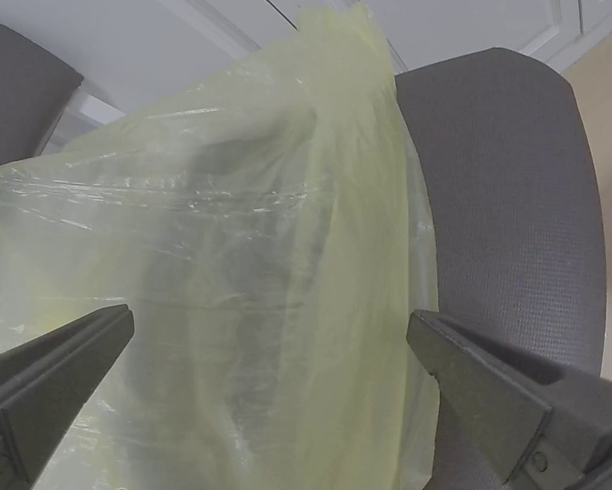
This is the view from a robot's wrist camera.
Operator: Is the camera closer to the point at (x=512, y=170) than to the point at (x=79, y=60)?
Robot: Yes
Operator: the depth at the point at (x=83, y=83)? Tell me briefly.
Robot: I'd estimate 27.1 centimetres.
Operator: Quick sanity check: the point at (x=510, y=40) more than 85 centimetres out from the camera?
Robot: No
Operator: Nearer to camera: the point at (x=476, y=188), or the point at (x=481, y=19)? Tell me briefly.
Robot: Should be the point at (x=476, y=188).
